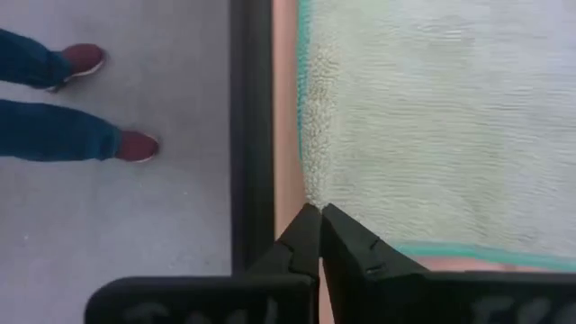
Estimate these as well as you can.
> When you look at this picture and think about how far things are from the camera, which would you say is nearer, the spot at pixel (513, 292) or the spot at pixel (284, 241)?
The spot at pixel (513, 292).
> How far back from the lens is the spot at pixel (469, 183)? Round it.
13 centimetres.
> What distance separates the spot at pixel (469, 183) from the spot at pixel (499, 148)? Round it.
2 centimetres.
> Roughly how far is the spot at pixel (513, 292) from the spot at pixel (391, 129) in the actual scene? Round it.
11 centimetres.
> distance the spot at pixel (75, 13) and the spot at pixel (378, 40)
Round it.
116 centimetres.
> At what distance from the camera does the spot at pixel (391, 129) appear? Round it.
13 centimetres.
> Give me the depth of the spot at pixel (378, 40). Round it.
14 centimetres.
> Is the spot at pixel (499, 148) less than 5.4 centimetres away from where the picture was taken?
No.
